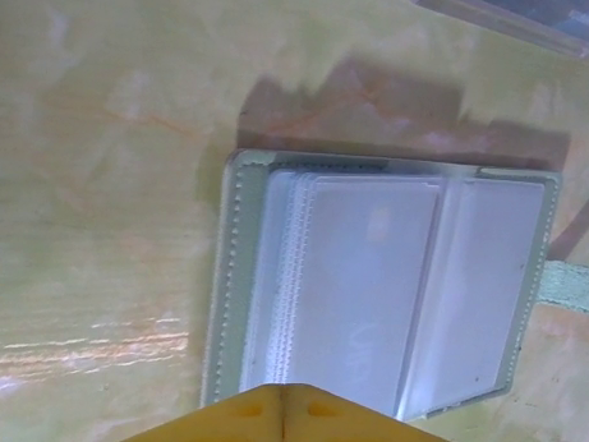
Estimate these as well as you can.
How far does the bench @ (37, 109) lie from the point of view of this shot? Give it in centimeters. Approximately 10.4 centimeters.
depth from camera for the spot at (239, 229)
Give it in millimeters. About 131 millimeters.
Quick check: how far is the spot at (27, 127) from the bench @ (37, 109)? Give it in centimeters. Close to 0.4 centimeters.
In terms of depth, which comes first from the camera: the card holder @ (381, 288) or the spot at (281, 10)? That would be the spot at (281, 10).
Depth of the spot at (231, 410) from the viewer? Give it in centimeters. Roughly 7.9 centimeters from the viewpoint.
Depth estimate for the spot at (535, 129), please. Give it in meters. The depth is 0.206 meters.
